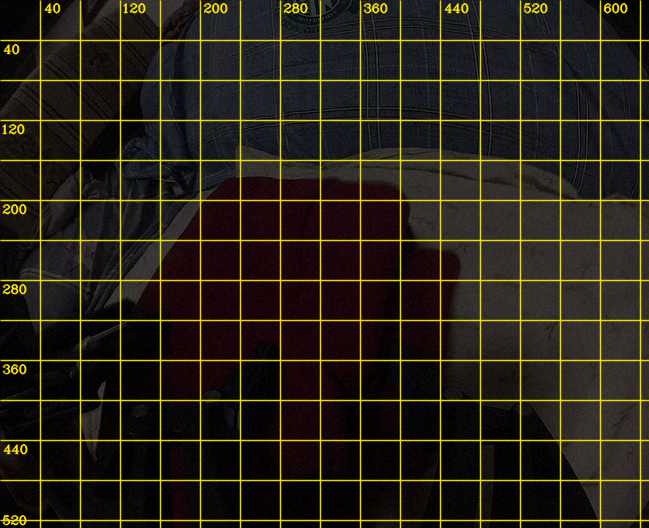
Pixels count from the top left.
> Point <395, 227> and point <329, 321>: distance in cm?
It's about 6.3 cm.
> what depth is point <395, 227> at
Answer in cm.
About 13.7 cm.
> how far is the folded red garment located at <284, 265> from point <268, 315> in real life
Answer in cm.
Estimated: 3.4 cm.
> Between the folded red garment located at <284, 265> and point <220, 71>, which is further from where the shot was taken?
My answer is point <220, 71>.
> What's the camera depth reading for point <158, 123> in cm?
Around 45.5 cm.
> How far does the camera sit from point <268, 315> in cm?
Estimated at 13.5 cm.
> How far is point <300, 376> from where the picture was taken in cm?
It's 10.5 cm away.
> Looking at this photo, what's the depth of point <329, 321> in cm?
Roughly 11.8 cm.
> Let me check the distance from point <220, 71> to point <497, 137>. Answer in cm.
Just about 48.8 cm.
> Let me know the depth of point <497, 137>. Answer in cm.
25.2 cm.
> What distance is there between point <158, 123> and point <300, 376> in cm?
I get 65.7 cm.
